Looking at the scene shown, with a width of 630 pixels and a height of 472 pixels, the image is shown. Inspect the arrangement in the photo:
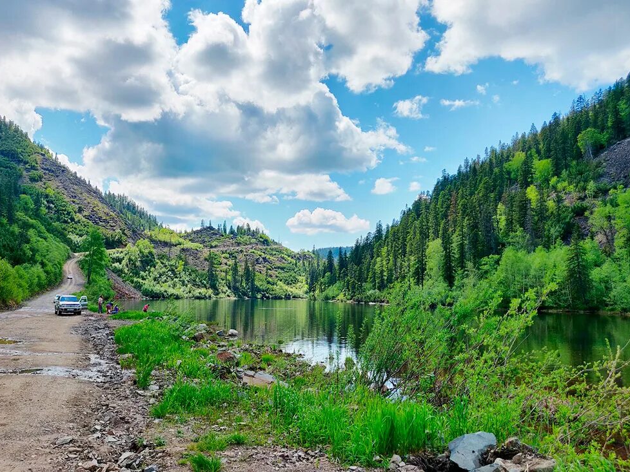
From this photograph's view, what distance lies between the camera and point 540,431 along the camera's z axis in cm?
812

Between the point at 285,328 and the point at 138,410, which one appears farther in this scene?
the point at 285,328

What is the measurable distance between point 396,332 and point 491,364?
3439 millimetres

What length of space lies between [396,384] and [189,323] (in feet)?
84.2

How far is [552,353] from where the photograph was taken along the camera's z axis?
9651 millimetres

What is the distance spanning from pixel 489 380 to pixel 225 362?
11.8m

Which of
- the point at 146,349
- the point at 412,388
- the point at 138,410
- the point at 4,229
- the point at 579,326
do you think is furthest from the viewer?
the point at 4,229

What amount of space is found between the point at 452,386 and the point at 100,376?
1241 cm

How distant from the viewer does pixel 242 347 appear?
27.8 meters

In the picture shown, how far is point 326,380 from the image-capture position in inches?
511

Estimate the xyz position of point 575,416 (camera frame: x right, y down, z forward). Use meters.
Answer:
(5.84, 4.08, 8.39)

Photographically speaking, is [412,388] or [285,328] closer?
[412,388]

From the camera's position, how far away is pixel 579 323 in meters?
50.4

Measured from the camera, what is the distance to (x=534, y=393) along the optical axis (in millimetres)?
8841

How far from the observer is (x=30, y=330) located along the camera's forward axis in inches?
942

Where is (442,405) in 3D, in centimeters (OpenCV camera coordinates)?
(371, 495, 1080)

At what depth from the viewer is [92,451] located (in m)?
7.22

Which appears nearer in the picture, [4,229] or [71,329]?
[71,329]

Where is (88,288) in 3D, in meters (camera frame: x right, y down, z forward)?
(-42.04, 9.74, 67.25)

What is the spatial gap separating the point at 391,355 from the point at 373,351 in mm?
629

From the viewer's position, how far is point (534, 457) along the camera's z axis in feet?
21.3

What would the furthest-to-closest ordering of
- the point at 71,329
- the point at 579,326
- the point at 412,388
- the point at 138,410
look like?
the point at 579,326 > the point at 71,329 > the point at 412,388 > the point at 138,410

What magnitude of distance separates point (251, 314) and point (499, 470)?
234ft
